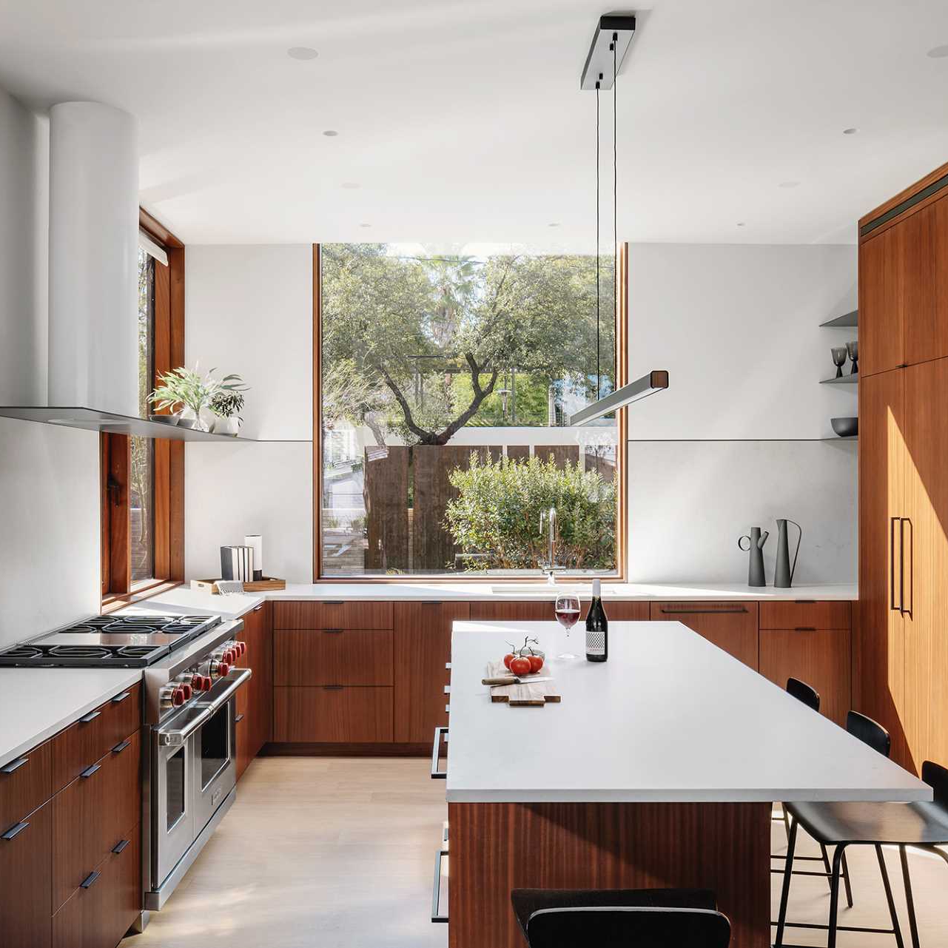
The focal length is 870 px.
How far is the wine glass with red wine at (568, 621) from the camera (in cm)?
297.5
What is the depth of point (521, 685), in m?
2.50
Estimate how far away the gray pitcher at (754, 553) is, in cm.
501.6
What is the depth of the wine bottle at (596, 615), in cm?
301.8
